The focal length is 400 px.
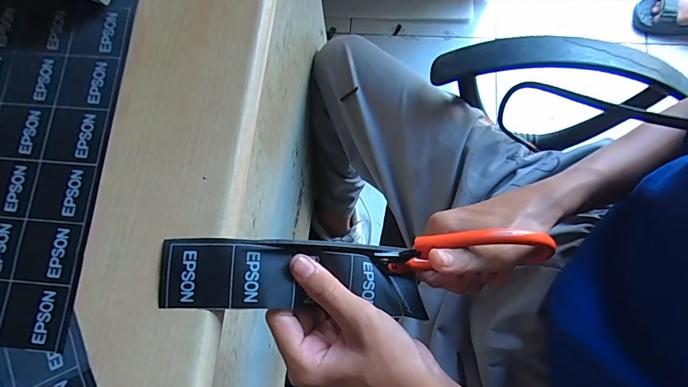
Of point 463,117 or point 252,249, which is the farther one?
point 463,117

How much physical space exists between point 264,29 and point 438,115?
0.29 m

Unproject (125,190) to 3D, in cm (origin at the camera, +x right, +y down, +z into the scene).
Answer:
(-14.7, -0.2, 26.9)

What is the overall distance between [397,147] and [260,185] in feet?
0.65

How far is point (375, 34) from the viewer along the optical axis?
1130 millimetres

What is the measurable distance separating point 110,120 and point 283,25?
0.740 ft

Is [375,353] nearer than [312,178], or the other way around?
[375,353]

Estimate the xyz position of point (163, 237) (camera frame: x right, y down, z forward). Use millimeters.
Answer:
(-117, 29, 261)

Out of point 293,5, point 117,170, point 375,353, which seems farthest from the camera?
point 293,5

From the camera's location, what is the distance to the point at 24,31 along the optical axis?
29.7 centimetres

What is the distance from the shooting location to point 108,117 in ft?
0.92

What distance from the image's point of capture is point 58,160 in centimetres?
27.3

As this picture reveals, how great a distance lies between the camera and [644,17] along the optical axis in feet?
3.46

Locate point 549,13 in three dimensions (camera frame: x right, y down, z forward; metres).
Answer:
(0.589, -0.517, 1.147)

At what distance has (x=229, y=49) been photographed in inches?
11.30

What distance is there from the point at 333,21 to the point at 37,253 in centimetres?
103.1

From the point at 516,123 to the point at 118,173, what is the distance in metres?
1.03

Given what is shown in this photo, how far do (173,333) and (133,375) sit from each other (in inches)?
1.31

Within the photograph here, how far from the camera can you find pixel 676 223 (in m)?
0.25

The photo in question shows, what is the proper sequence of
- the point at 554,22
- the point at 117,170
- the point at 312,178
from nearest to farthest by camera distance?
1. the point at 117,170
2. the point at 312,178
3. the point at 554,22

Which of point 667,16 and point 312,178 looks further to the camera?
point 667,16

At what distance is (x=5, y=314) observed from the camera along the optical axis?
0.835 ft

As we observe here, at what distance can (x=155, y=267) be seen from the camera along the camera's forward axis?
25.7 centimetres
